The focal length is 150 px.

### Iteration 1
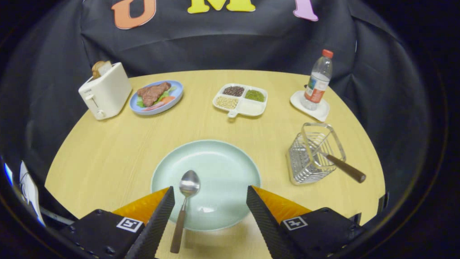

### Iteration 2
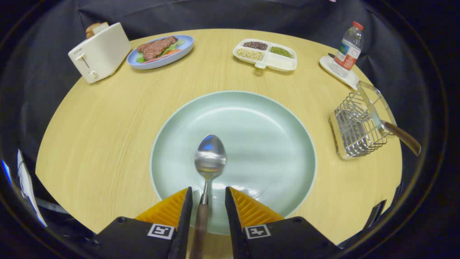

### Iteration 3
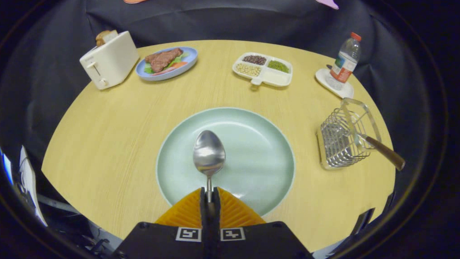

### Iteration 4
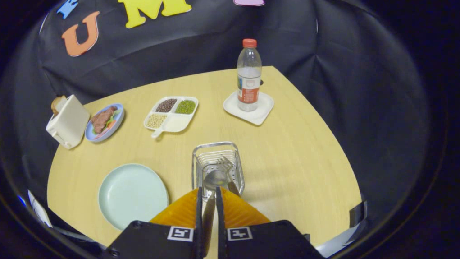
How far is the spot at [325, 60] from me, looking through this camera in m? 0.58 m
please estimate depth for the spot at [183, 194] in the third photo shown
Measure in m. 0.17 m
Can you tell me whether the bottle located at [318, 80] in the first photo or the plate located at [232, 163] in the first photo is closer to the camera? the plate
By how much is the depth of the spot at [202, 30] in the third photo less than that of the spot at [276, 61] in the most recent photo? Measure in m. 0.14 m
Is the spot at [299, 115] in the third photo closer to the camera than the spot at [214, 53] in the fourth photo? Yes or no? yes
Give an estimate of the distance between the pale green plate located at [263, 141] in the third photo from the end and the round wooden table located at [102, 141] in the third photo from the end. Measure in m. 0.26 m
